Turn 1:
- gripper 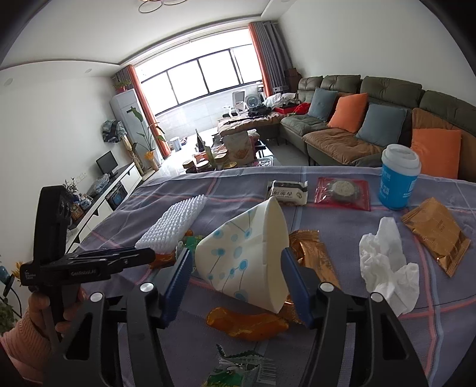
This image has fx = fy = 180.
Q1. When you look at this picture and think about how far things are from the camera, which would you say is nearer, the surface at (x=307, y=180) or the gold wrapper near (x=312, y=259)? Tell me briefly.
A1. the gold wrapper near (x=312, y=259)

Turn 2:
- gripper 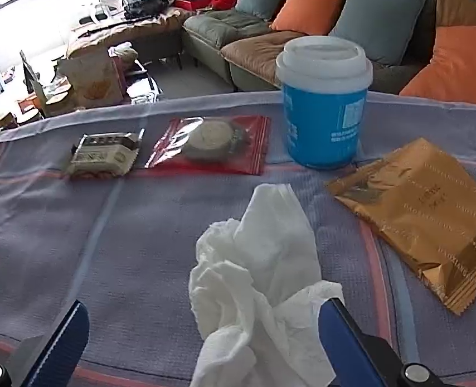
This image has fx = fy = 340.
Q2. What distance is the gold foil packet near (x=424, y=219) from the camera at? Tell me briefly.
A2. About 17 centimeters from the camera.

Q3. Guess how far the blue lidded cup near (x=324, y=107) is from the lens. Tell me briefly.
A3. 19 centimeters from the camera.

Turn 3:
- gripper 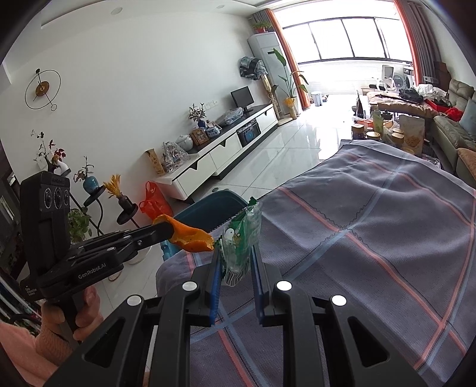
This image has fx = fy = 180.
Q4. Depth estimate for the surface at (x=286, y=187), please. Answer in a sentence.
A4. Its depth is about 26 centimeters.

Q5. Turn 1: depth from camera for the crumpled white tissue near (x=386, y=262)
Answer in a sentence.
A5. The camera is 11 centimeters from the crumpled white tissue near (x=386, y=262).

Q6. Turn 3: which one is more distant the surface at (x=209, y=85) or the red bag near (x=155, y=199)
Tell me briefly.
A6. The surface at (x=209, y=85).

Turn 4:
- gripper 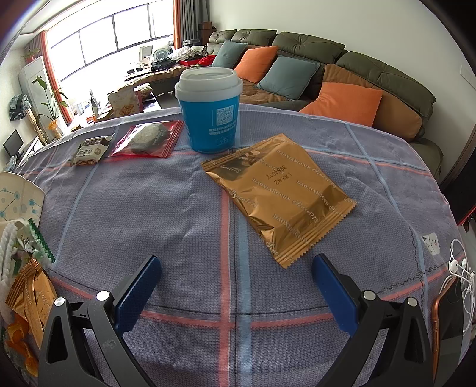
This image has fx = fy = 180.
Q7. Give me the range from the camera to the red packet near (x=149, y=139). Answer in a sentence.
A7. It's about 18 centimeters away.

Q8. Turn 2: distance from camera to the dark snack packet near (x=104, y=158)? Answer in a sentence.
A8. I'd say 25 centimeters.

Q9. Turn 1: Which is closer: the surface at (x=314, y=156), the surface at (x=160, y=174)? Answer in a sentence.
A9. That's the surface at (x=314, y=156).

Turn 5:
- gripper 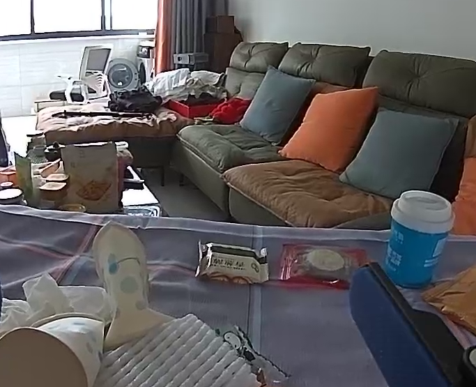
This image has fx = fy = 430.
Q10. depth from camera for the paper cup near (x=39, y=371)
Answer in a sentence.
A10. The paper cup near (x=39, y=371) sits about 17 centimeters away.

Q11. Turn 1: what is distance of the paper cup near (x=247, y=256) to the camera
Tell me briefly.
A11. 14 centimeters or so.

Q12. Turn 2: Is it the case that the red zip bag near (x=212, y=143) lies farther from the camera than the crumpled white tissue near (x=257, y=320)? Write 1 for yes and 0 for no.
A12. 1

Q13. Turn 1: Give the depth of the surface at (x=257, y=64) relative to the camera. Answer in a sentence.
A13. The surface at (x=257, y=64) sits about 356 centimeters away.

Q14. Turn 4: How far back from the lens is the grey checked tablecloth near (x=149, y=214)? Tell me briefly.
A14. Looks like 13 centimeters.

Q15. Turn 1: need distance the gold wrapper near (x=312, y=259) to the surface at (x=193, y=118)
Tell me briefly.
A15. Around 488 centimeters.

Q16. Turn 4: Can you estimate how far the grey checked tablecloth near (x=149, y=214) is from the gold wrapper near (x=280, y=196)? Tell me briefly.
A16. 10 centimeters or so.

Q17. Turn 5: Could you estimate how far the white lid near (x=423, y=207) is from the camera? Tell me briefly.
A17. Approximately 35 centimeters.

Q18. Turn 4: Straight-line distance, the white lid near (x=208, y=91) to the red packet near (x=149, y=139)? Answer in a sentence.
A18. They're about 10 centimeters apart.

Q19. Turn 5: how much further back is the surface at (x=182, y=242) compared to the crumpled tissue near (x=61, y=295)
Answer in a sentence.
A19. The gap is 15 centimeters.

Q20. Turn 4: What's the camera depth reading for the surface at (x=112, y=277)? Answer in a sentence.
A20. I'd say 10 centimeters.

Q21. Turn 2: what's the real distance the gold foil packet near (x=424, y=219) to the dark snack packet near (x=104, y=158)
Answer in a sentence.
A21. It's about 22 centimeters.

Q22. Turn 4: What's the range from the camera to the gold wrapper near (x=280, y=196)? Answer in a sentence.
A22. The camera is 13 centimeters from the gold wrapper near (x=280, y=196).

